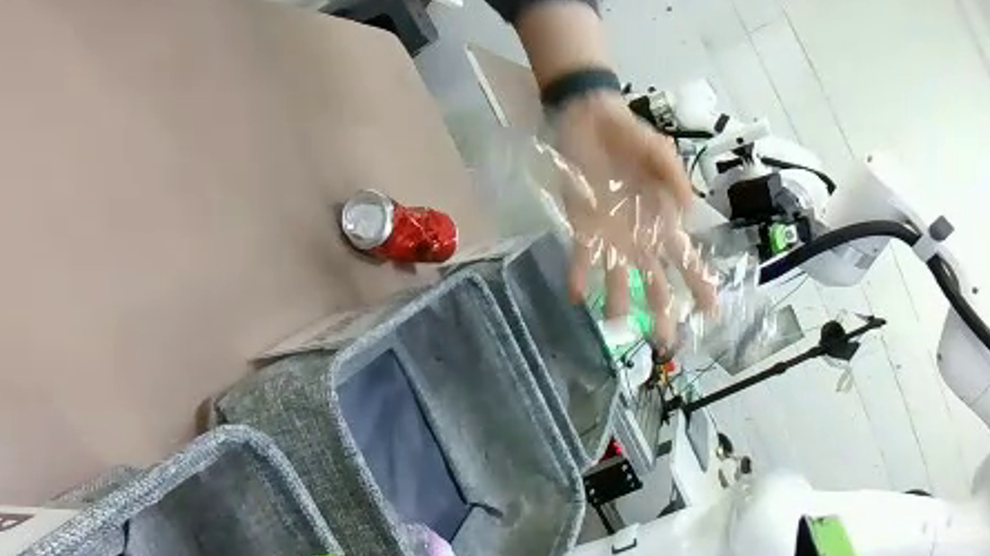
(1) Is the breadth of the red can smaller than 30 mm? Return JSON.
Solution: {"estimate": false}
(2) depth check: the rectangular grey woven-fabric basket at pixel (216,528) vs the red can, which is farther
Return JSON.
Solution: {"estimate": "red can"}
